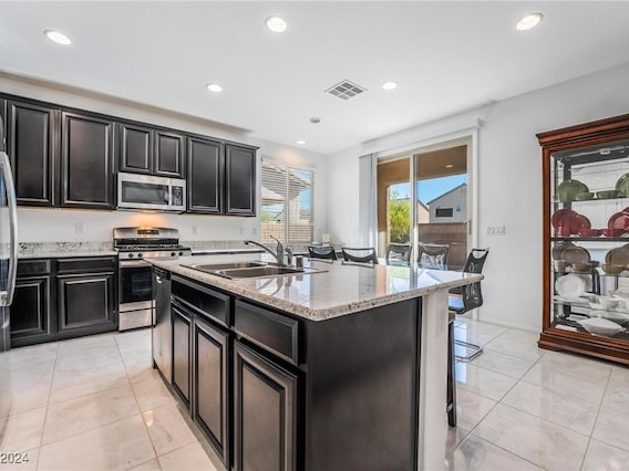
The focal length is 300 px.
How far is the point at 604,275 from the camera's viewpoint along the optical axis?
2779mm

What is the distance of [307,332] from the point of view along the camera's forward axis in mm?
936

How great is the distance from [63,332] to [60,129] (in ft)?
7.01

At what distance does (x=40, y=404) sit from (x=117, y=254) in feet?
5.80

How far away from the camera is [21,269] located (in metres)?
2.99

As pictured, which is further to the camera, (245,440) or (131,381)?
(131,381)

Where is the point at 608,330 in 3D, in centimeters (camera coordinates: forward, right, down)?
(262, 258, 83)

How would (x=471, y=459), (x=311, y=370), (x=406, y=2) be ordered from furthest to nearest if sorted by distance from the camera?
(x=406, y=2) → (x=471, y=459) → (x=311, y=370)

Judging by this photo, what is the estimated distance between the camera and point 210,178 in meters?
4.37

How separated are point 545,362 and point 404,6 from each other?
10.2 feet

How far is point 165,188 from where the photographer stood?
396 centimetres

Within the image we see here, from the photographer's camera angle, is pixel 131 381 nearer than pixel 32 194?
Yes

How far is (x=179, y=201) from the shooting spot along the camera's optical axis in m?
4.06

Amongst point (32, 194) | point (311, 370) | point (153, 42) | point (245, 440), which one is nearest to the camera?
point (311, 370)

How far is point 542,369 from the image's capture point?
2.48m

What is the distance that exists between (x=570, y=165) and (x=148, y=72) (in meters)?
4.28

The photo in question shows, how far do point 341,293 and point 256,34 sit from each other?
239 cm

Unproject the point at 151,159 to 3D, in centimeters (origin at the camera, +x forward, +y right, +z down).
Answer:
(386, -204, -95)

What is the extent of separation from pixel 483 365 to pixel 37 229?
4771 mm

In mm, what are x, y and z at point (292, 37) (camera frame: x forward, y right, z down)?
(2502, -173, -1629)

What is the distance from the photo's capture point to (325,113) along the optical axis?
4.13m

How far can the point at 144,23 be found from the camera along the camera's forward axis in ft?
7.77

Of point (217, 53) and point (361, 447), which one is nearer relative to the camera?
point (361, 447)
